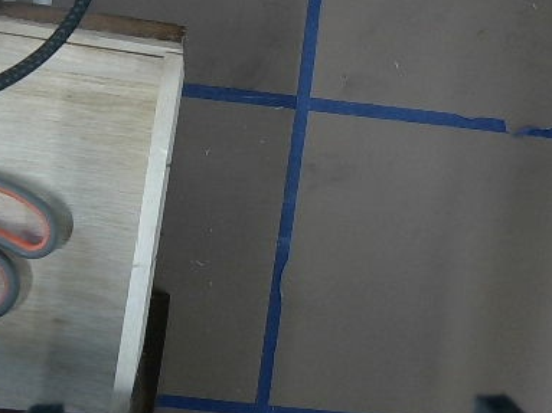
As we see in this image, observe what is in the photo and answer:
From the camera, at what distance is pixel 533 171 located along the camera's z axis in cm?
52.3

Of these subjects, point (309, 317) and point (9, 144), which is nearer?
point (9, 144)

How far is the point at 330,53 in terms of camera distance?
490mm

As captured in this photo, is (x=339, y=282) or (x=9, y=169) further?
(x=339, y=282)

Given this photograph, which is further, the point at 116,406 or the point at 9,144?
the point at 9,144

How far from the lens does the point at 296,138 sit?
0.497m

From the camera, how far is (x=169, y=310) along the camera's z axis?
50.7 cm

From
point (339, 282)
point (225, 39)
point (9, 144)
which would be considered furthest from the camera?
point (339, 282)

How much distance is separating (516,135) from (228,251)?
23.2cm

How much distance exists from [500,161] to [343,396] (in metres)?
0.215

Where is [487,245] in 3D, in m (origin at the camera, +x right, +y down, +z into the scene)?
(0.160, 0.029, 0.528)

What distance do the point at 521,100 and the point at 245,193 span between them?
216 mm

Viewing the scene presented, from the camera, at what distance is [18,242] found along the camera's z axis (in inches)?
13.96

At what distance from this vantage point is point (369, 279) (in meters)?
0.521

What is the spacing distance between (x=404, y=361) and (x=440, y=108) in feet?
0.643

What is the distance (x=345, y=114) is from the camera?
1.635 ft

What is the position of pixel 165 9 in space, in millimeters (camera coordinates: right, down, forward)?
(-80, -142, 471)

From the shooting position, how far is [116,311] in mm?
376

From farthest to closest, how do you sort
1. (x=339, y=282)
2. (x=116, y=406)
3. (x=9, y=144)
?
(x=339, y=282)
(x=9, y=144)
(x=116, y=406)

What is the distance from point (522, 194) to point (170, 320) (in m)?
0.282

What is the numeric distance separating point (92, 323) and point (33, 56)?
0.151m

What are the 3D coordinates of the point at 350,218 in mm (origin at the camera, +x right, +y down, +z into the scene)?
(56, 8, 512)

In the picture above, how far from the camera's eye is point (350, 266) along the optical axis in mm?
518
